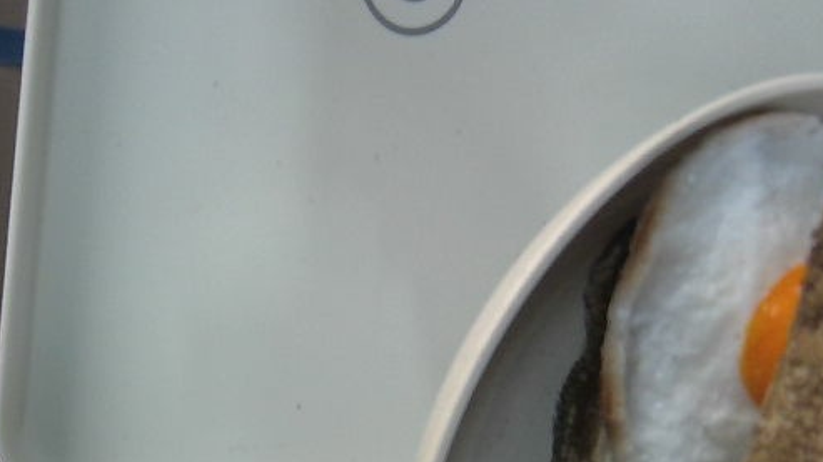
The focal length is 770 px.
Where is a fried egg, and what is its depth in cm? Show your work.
Position in the image: (701, 311)
Endpoints: (624, 271), (785, 336)
Size in pixels = √((785 − 624)² + (336 − 271)²) = 174 px
Physical size ≈ 3.3 cm
Depth = focal length × physical size ÷ size in pixels = 770 × 3.3 ÷ 174 = 14.6 cm
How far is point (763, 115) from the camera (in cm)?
15.7
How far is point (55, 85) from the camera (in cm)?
19.8
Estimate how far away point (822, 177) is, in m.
0.157
